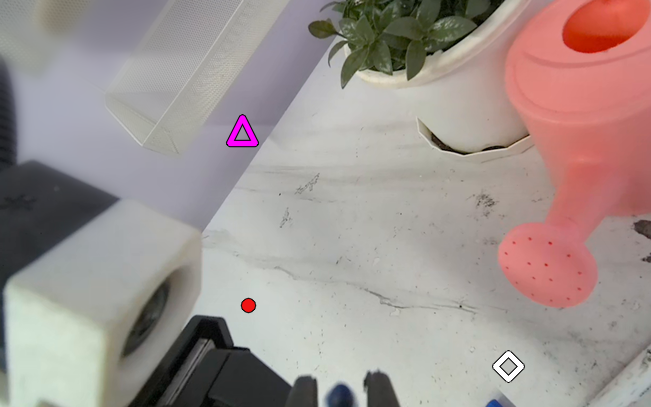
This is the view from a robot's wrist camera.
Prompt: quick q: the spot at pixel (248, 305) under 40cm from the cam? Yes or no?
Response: No.

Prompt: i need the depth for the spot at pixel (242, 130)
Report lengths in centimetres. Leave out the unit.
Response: 65.3

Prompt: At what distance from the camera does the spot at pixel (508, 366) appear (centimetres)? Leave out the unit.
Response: 26.4

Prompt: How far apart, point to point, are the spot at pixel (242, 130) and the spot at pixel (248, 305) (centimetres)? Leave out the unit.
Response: 30.3

